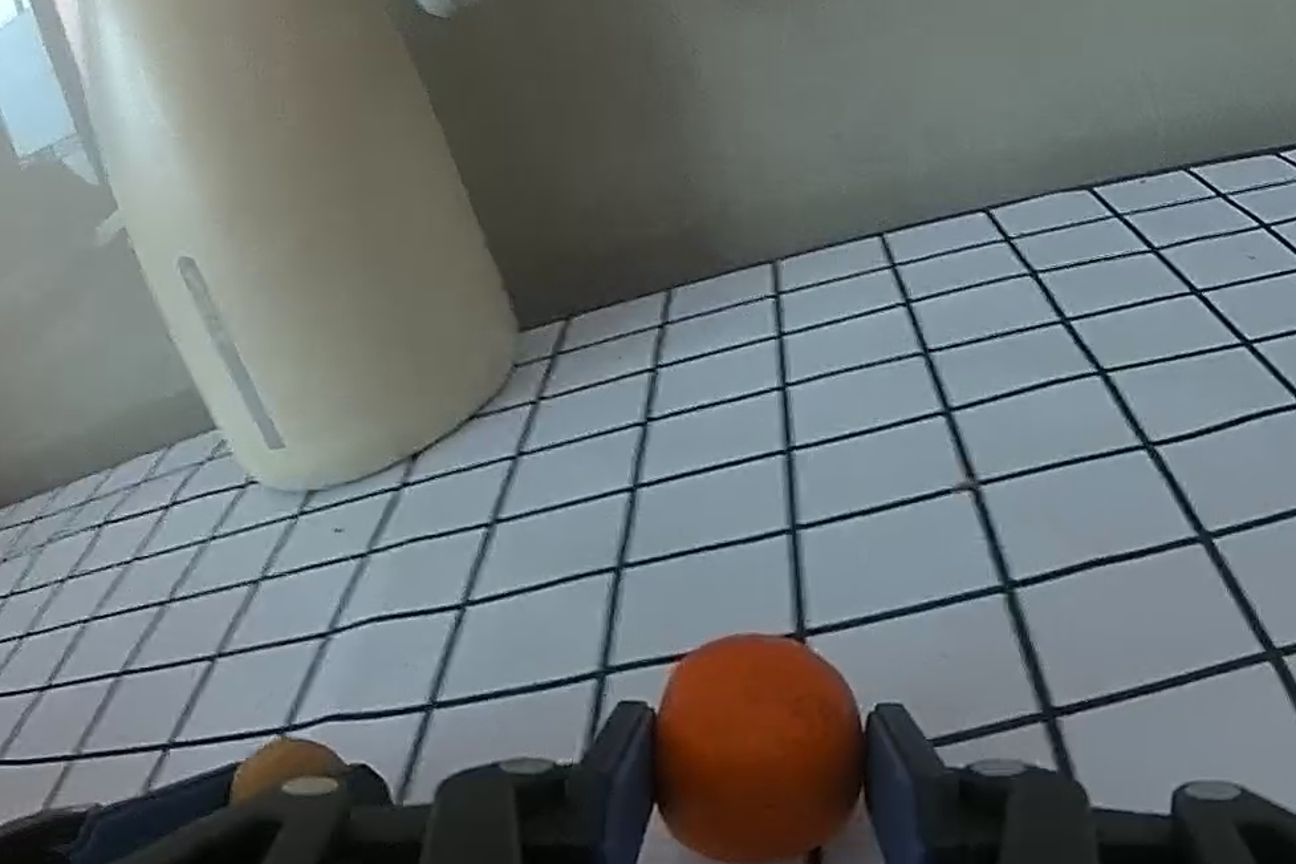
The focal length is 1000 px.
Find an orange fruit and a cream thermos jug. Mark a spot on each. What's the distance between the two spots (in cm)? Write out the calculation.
Orange fruit: at (759, 749), depth ≈ 12.9 cm
Cream thermos jug: at (272, 150), depth ≈ 28.9 cm
Offset in the image plane ≈ 22.1 cm
Depth offset = 28.9 - 12.9 = 16.0 cm
Straight-line distance = √(offset in the image plane² + depth offset²) = √(22.1² + 16.0²) = 27.3 cm
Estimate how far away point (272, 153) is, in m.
0.289
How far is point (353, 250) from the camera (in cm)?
31.4
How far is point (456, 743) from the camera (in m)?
0.216
